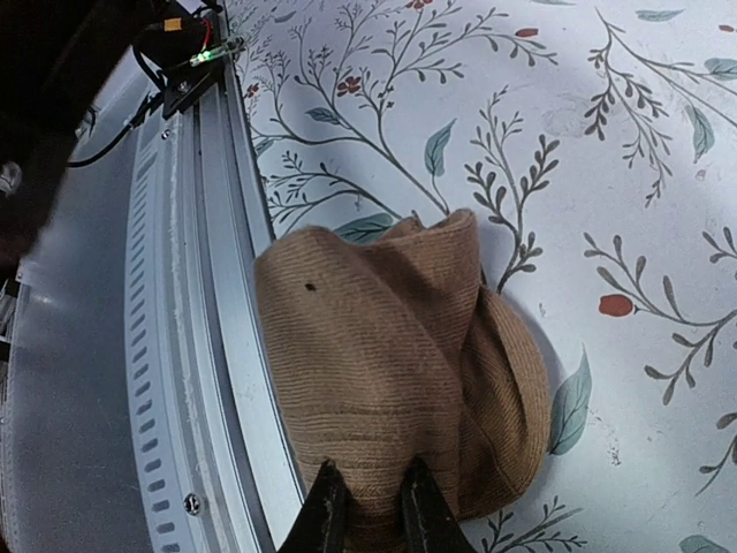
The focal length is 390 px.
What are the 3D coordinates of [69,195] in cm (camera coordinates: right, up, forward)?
(-40.8, 10.6, 41.7)

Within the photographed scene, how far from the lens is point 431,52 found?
0.175 m

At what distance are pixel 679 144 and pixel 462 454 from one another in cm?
12.6

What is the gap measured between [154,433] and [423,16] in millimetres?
270

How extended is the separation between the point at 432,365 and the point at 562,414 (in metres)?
0.047

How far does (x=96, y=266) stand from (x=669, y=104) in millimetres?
388

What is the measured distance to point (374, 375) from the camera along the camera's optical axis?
8.0 cm

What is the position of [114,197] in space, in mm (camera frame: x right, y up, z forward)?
(-236, 70, 305)

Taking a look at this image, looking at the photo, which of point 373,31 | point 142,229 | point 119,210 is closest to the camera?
point 373,31

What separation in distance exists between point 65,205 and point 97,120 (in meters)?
0.176

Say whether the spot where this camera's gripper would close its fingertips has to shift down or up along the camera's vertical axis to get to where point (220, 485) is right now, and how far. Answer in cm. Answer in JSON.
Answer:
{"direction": "down", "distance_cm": 3.8}

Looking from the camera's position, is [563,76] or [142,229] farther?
[142,229]

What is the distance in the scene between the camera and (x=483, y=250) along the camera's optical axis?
0.418ft

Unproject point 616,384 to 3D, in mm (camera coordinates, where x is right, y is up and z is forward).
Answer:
(69, -31, 93)

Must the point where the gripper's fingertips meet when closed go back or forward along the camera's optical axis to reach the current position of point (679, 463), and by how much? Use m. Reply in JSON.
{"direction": "back", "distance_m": 0.018}

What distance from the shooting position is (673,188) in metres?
0.101

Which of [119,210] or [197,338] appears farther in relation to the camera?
[119,210]

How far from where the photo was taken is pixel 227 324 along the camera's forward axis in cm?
17.3

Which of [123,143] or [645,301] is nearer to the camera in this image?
[645,301]

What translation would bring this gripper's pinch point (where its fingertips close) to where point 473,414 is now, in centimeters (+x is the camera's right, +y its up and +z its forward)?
(2.8, 1.3, 1.1)

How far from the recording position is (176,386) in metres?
0.174

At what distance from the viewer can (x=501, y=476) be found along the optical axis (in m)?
0.094

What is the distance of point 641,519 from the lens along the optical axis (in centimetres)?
7.5

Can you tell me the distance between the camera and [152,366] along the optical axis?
0.189 metres

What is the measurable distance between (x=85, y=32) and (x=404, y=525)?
0.505ft

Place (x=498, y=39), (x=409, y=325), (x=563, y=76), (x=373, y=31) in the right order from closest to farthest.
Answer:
(x=409, y=325) → (x=563, y=76) → (x=498, y=39) → (x=373, y=31)

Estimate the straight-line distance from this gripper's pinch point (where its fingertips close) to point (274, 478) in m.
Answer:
0.061
